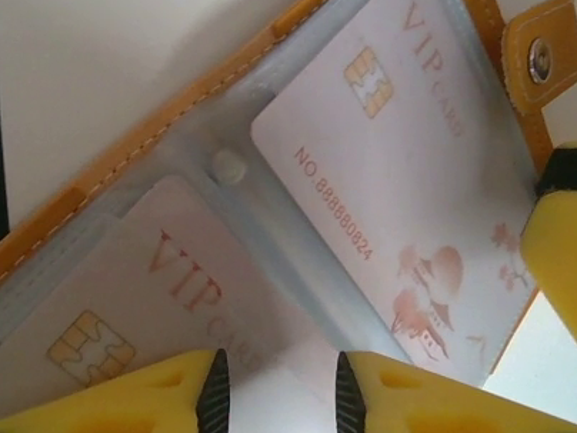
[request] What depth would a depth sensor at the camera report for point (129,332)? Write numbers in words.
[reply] Nine centimetres
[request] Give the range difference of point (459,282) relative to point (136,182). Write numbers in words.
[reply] Four centimetres
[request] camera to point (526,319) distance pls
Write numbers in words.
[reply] Sixteen centimetres
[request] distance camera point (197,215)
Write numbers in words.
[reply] Nine centimetres
